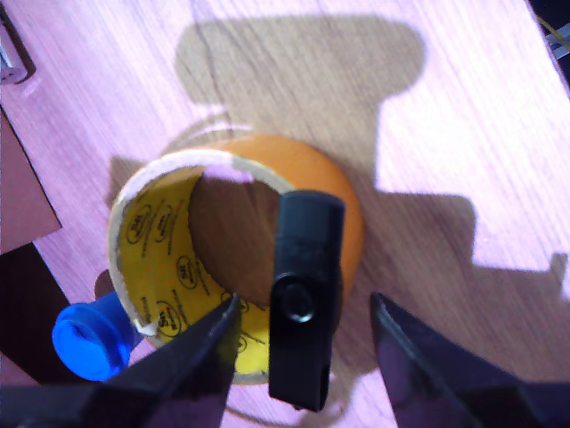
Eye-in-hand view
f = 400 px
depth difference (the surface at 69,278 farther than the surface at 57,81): 36mm
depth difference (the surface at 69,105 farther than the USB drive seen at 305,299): 75mm
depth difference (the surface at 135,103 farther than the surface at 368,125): 26mm
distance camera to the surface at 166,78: 170mm
